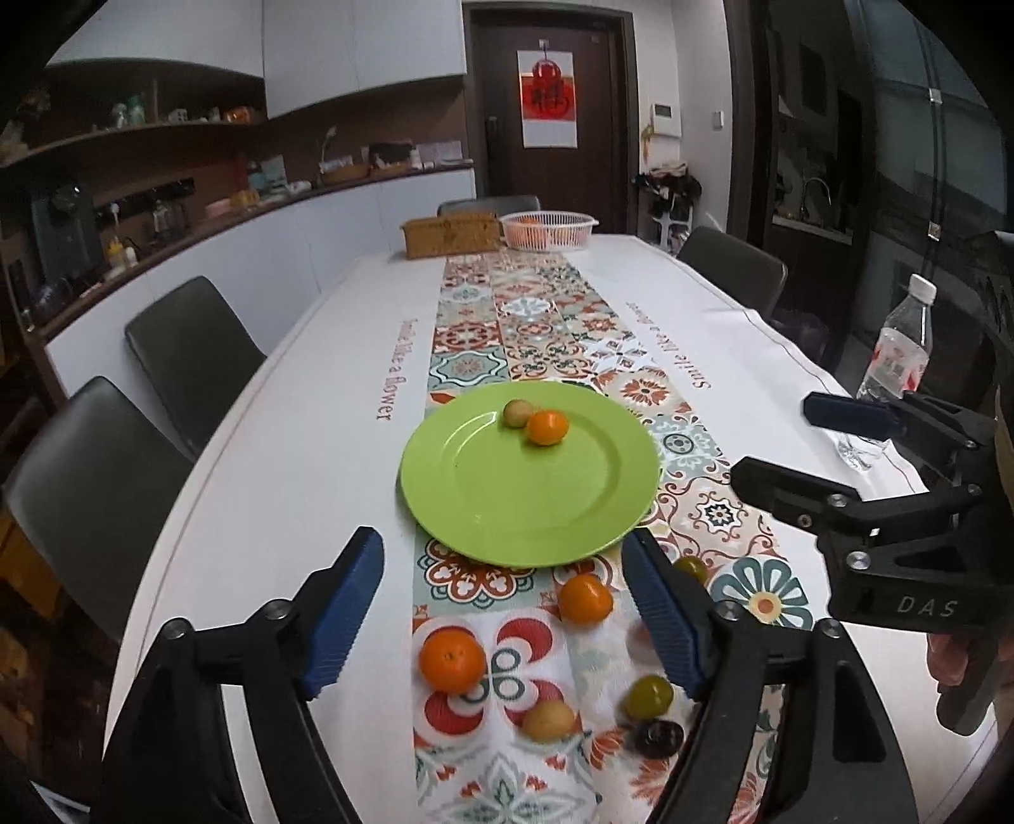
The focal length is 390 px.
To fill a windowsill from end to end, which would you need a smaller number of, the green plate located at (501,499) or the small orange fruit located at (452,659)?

The green plate.

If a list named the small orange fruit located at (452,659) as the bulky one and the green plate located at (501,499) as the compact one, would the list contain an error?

Yes.

